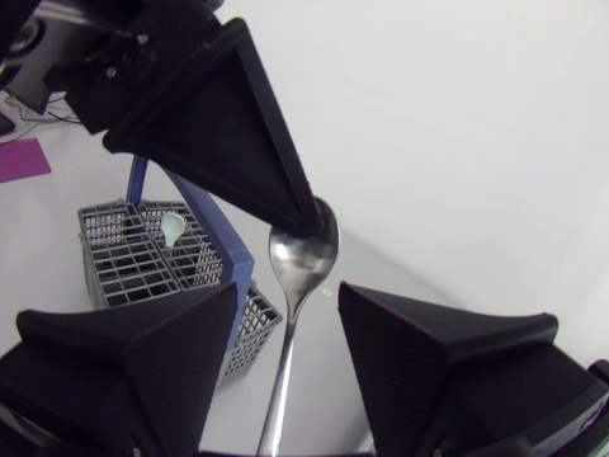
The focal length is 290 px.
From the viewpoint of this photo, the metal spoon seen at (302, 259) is 11.1 centimetres away.
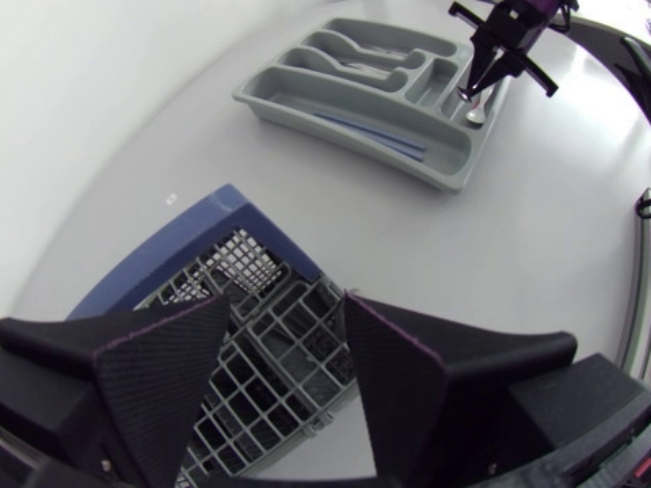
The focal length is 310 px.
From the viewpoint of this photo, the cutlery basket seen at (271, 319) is 18.0 centimetres away.
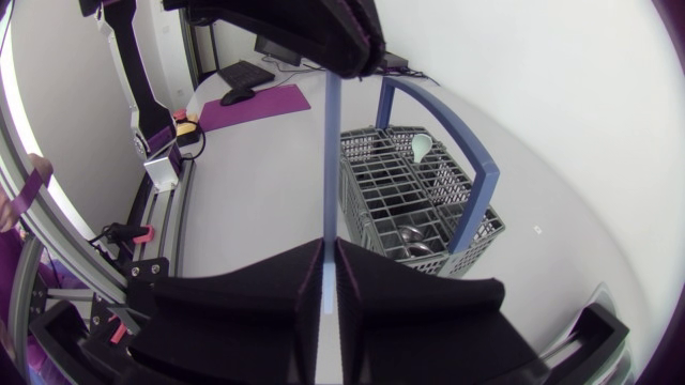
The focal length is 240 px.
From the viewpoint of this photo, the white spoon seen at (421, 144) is 26.9 centimetres away.
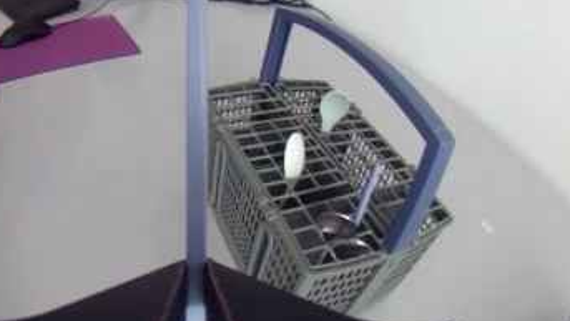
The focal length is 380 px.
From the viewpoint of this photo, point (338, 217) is 25.9 centimetres away.
